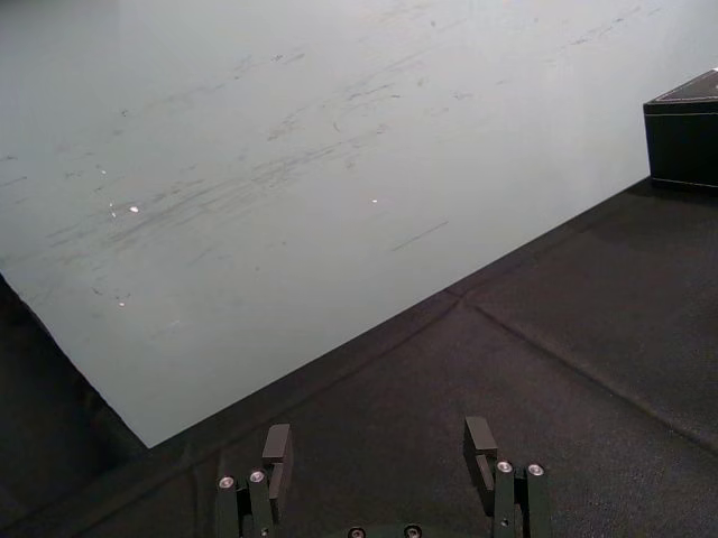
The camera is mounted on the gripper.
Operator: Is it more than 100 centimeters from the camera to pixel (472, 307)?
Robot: nope
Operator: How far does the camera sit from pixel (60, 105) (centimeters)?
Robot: approximately 58.8 centimeters
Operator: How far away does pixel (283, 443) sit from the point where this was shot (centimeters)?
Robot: approximately 17.5 centimeters
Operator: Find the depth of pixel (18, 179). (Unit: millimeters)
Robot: approximately 600 millimeters
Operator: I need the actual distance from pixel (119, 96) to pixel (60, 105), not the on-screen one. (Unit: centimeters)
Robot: approximately 8.0 centimeters
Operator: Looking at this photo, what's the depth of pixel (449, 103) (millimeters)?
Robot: approximately 660 millimeters
